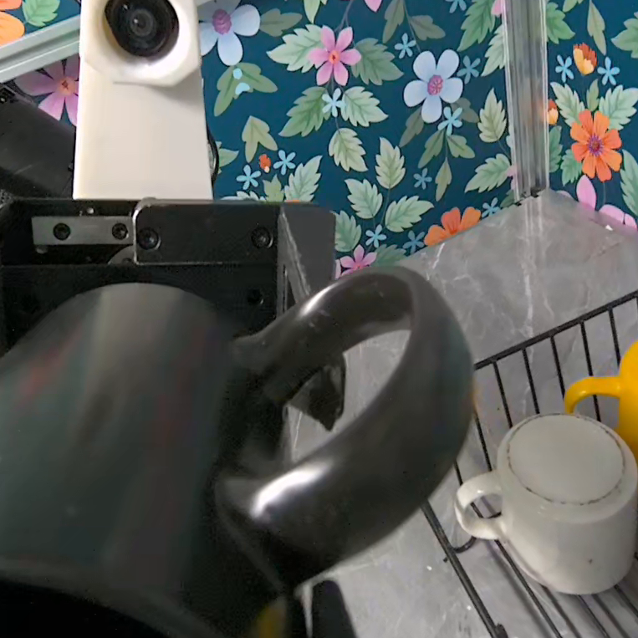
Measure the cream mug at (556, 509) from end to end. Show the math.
Physical span ≈ 10.5 cm
Endpoints: (519, 563), (612, 430)
Span in the image = √((612 − 519)² + (563 − 430)²) = 162 px
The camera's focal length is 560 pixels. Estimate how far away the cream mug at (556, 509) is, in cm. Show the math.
Depth = focal length × physical span ÷ span in the image = 560 × 10.5 ÷ 162 = 36.3 cm
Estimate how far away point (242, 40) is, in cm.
67.1
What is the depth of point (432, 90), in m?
0.773
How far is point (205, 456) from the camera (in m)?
0.080
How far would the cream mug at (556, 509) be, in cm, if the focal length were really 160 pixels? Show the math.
Depth = focal length × physical span ÷ span in the image = 160 × 10.5 ÷ 162 = 10.4 cm
